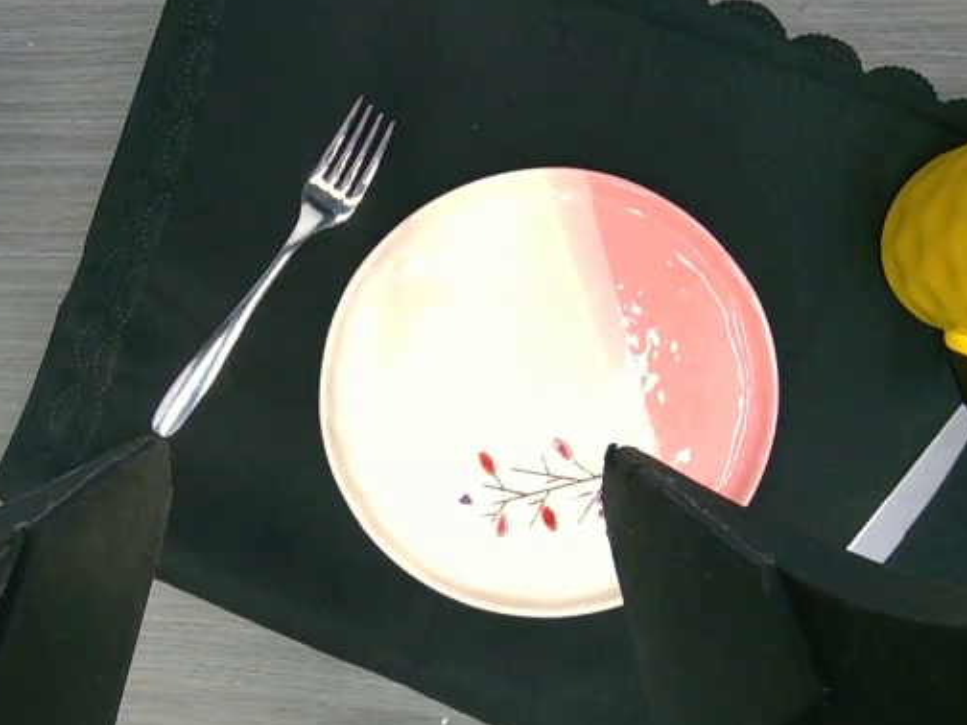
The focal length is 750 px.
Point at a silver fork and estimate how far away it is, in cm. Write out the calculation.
Location: (340, 181)
Opposite edges: (175, 432), (382, 115)
Size in pixels = √((382 - 175)² + (432 - 115)²) = 379 px
True size ≈ 18.6 cm
Depth = focal length × true size / size in pixels = 750 × 18.6 / 379 = 36.8 cm
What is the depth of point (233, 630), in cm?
39.8
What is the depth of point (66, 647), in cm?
10.3
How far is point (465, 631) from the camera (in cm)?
37.3
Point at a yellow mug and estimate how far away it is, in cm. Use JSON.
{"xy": [944, 242], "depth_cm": 28.2}
